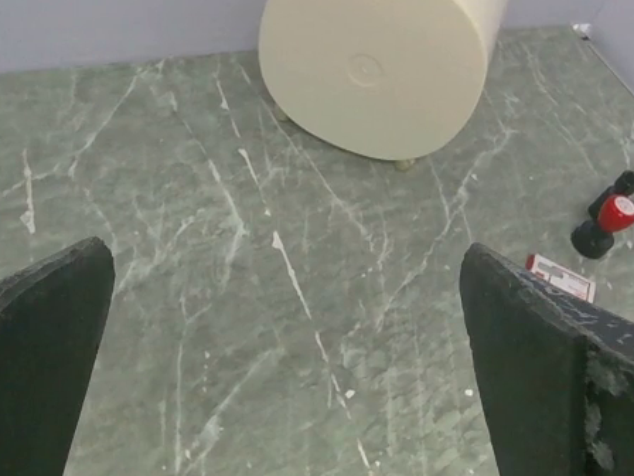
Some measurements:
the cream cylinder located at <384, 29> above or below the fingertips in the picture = above
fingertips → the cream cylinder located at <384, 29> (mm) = 445
